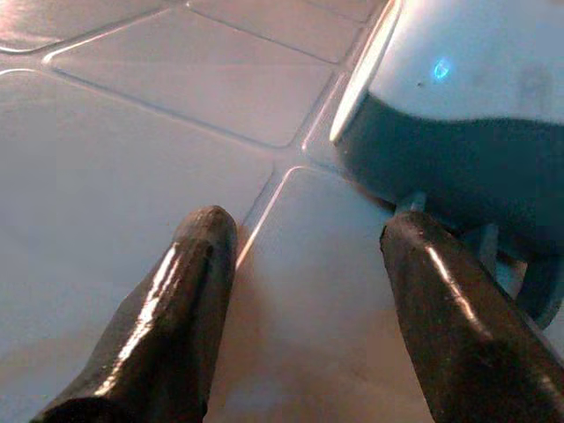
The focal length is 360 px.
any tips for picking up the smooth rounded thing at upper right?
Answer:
Grip it gently around its body, since the smooth shell could slip, and avoid pushing on the thin prongs underneath.
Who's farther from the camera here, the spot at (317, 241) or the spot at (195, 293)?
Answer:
spot at (317, 241)
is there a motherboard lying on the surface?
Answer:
No, there's no motherboard in view.
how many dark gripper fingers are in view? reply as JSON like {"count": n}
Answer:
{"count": 2}
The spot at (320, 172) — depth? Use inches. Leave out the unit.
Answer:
5.4
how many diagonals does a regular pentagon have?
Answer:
A regular pentagon has five diagonals.
